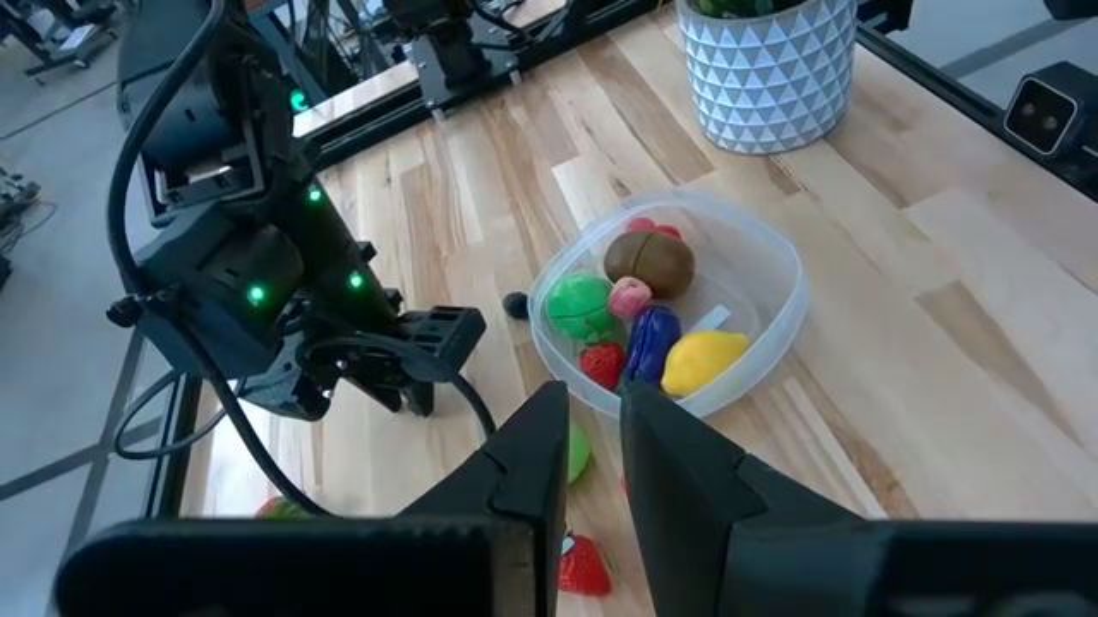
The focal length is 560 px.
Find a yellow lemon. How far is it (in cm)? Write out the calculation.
Location: (707, 352)
Endpoints: (683, 336), (715, 376)
Span in pixels = √((715 - 683)² + (376 - 336)²) = 51 px
True span ≈ 3.2 cm
Distance = focal length · true span / span in pixels = 560 · 3.2 / 51 = 35.1 cm
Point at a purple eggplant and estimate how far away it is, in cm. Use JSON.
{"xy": [657, 331], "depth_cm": 36.6}
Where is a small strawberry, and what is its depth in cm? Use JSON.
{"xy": [585, 580], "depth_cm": 31.4}
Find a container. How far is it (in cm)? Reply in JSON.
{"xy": [748, 275], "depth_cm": 41.6}
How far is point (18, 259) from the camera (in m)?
2.959
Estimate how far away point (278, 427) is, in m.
0.482
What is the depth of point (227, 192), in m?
0.264
